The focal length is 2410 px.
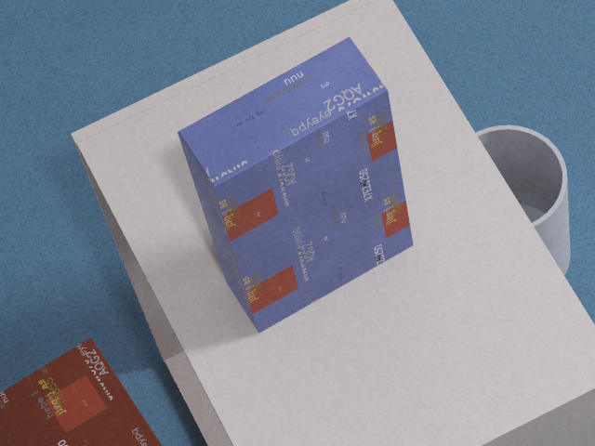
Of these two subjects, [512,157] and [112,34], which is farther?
[112,34]

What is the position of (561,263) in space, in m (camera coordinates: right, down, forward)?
(0.167, 0.026, 1.528)

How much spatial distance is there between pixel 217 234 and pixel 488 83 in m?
0.490

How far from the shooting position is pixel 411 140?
127.4 centimetres

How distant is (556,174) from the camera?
4.916 ft

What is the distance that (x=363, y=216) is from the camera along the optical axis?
119.1 cm

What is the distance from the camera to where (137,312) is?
61.98 inches

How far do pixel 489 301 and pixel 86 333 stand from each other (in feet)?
1.379

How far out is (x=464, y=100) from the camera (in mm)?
1619

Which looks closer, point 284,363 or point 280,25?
point 284,363

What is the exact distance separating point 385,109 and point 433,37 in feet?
1.755

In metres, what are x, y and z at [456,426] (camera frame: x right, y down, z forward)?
(0.079, 0.101, 1.195)

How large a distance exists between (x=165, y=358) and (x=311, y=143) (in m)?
0.465

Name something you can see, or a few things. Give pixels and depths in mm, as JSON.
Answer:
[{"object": "box", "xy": [301, 183], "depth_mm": 1132}]

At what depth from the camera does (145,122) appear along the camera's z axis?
4.260 feet

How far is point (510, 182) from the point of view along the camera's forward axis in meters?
1.549

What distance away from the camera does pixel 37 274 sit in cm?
159.6

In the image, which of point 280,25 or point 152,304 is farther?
point 280,25
